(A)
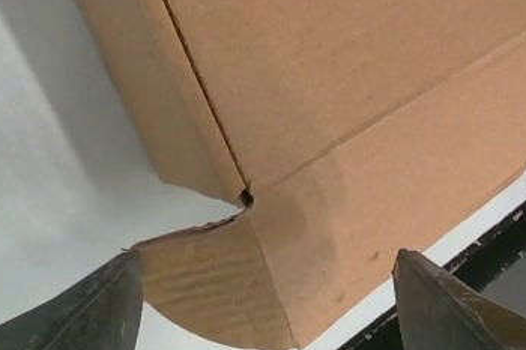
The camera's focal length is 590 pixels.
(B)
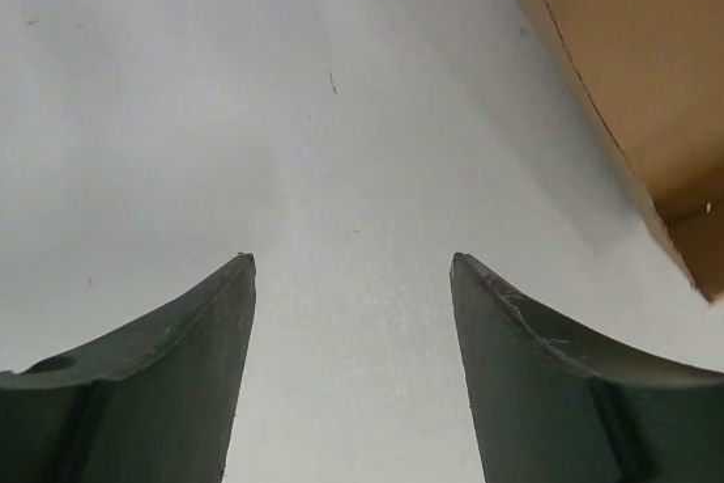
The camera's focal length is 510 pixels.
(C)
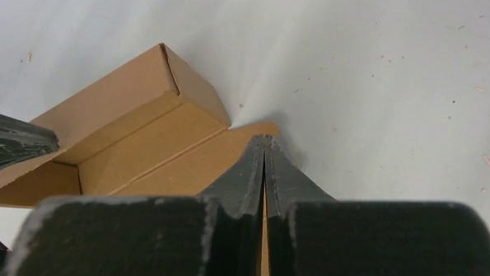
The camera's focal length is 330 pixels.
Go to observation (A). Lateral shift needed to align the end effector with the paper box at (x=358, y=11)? right by 26 mm
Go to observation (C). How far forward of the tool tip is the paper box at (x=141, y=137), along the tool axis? 102 mm
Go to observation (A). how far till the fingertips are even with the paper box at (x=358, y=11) 53 mm
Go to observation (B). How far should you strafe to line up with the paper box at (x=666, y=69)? right by 147 mm
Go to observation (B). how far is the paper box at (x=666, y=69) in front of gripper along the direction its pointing 112 mm
